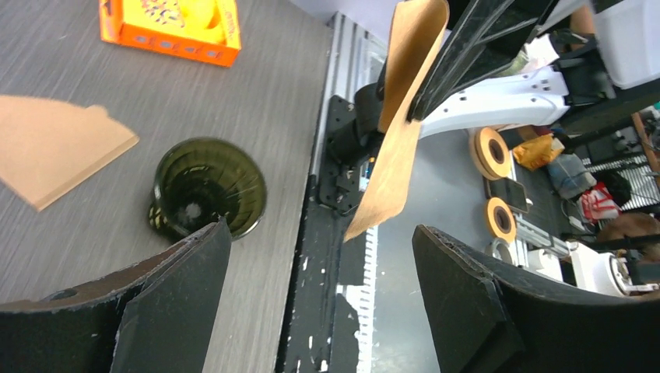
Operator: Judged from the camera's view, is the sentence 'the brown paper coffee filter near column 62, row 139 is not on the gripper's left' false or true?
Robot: false
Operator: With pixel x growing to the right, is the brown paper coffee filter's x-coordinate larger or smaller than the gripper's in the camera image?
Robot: smaller
